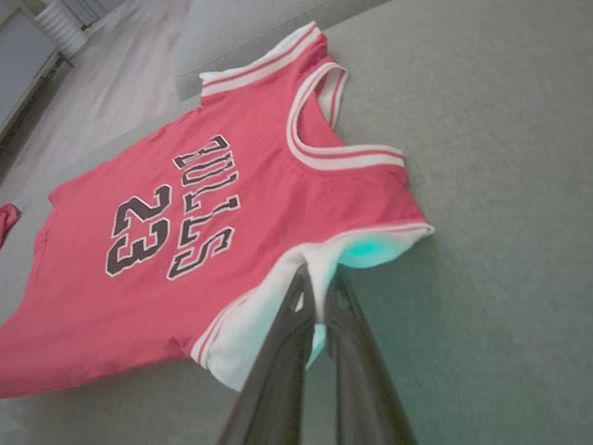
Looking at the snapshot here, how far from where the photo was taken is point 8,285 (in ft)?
1.301

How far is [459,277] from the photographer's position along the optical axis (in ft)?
0.572

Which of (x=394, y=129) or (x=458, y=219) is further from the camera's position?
(x=394, y=129)

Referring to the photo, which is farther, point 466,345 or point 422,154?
point 422,154

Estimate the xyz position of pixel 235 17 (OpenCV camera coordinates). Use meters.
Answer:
(-0.115, -0.387, 0.608)

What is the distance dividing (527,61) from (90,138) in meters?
1.895

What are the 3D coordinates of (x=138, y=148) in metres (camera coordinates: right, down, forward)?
(-0.200, -0.093, 0.407)

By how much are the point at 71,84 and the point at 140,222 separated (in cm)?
278.0

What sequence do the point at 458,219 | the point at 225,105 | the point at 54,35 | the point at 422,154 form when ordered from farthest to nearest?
the point at 54,35 > the point at 225,105 > the point at 422,154 > the point at 458,219

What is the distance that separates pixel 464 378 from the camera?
0.500 feet

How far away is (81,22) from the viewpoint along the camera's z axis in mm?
3371

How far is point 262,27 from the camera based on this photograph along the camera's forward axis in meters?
0.572

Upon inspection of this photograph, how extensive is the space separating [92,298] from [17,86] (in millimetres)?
2760

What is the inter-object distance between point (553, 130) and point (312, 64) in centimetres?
22.2

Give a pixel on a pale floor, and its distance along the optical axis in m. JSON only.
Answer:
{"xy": [106, 93], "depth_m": 1.913}

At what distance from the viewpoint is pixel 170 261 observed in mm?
272

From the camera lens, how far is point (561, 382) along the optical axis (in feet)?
0.441

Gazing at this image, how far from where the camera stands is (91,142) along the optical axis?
63.13 inches
